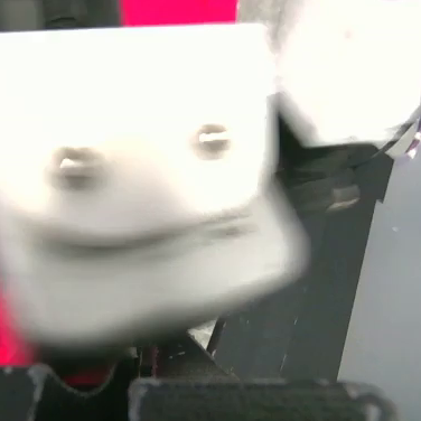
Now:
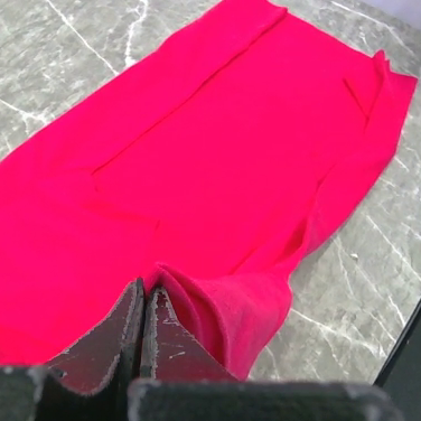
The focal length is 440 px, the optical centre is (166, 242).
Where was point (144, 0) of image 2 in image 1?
out of view
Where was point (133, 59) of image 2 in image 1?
out of view
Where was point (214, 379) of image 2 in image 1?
on the gripper
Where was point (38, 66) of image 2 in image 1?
out of view
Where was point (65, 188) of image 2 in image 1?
out of view
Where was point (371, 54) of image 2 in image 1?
out of view
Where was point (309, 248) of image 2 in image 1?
hidden
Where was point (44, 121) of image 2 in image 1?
out of view
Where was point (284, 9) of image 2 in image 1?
out of view
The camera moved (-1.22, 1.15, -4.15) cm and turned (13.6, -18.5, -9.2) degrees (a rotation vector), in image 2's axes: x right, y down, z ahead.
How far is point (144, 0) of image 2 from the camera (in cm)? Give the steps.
Same point in image 1: out of view, so can't triangulate
Estimated depth: about 62.8 cm
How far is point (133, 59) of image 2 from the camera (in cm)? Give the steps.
Same point in image 1: out of view, so can't triangulate
Estimated depth: about 56.3 cm
